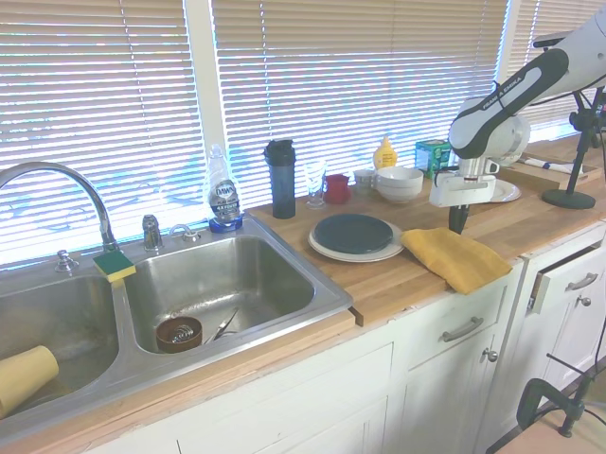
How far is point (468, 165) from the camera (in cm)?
88.7
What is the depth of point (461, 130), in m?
0.77
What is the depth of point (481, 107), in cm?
73.6
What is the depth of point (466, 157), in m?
0.79
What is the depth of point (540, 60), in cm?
64.0
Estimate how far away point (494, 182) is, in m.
0.96
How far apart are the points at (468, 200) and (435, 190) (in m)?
0.11
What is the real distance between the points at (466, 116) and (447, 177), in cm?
16.2
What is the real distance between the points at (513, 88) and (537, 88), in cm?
4.1
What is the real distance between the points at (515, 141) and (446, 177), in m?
0.16
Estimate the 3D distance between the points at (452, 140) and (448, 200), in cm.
17.1
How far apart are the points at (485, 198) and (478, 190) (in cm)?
3.7
